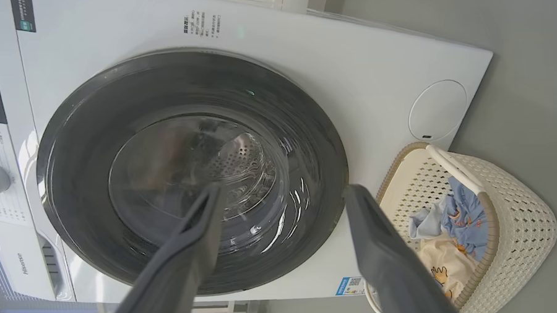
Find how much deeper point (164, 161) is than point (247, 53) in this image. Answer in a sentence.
It's 9.3 cm farther away.
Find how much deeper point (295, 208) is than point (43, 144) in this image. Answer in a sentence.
It's 15.1 cm farther away.
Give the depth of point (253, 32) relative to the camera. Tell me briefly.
About 39.3 cm from the camera.
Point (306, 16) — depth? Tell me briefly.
Approximately 39.6 cm.
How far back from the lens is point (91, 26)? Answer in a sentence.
I'd estimate 35.7 cm.
